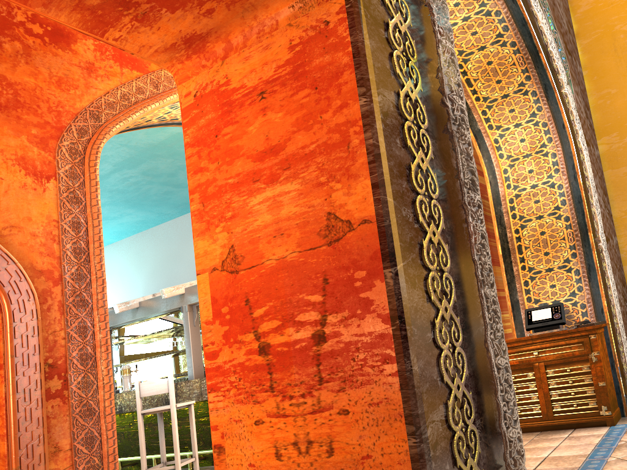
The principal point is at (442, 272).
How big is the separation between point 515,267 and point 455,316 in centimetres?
411

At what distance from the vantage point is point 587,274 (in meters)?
5.95

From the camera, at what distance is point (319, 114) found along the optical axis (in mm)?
2212

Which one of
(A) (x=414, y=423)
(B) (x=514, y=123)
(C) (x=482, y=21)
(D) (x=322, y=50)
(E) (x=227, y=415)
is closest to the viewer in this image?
(A) (x=414, y=423)

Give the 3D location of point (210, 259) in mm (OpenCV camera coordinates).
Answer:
(-1085, -63, 2477)

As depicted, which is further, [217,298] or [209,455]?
[209,455]

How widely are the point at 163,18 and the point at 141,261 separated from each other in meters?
9.74

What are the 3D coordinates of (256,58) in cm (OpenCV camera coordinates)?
(-86, -98, 240)

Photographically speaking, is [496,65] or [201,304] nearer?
[201,304]

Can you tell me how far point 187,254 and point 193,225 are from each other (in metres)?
8.32

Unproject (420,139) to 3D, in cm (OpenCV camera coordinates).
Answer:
(-9, -61, 240)

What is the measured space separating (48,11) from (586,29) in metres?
7.68

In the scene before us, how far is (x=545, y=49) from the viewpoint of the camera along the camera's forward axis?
5705 millimetres

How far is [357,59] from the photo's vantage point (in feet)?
7.01

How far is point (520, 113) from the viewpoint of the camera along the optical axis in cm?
609

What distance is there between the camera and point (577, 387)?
5559mm

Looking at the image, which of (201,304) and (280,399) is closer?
(280,399)

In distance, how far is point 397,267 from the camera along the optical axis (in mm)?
2022

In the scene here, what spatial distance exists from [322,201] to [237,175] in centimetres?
53

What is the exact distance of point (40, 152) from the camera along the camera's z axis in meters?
3.97

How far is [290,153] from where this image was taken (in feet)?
7.46

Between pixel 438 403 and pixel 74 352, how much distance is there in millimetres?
3258

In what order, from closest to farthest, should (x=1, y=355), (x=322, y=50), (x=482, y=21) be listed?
(x=322, y=50) → (x=1, y=355) → (x=482, y=21)
